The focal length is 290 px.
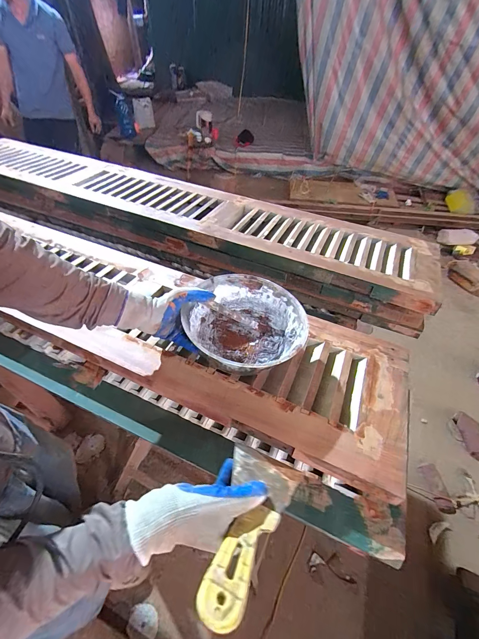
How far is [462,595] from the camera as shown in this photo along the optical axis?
0.868 meters

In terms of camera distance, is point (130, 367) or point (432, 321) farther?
point (432, 321)

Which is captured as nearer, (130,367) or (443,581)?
(130,367)

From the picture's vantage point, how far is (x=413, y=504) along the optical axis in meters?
1.147

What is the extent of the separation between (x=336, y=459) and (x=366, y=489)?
0.056 meters

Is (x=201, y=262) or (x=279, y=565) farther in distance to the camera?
(x=279, y=565)

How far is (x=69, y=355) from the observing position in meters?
0.562

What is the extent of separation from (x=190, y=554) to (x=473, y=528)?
1.051 m

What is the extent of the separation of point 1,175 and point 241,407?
119.0 cm

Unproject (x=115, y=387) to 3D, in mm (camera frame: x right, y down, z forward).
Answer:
(-223, 123, 523)

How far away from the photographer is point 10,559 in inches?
10.46

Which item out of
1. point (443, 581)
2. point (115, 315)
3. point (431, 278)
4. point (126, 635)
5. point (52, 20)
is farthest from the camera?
point (52, 20)

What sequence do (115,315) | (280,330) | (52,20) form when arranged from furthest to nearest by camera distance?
1. (52,20)
2. (280,330)
3. (115,315)

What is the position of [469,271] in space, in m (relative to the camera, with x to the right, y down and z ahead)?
(1.808, -0.381, 2.278)

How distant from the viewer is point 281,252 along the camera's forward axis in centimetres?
75.4

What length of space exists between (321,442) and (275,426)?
69 millimetres

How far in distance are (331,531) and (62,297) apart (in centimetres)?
48.5

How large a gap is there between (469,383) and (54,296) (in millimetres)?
1977

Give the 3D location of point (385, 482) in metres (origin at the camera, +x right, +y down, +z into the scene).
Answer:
(0.197, 0.220, 0.392)

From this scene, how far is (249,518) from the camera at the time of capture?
1.031 feet

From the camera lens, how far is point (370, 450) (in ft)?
1.382

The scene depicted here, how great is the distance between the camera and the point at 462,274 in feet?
7.427

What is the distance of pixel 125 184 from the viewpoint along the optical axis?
3.435ft
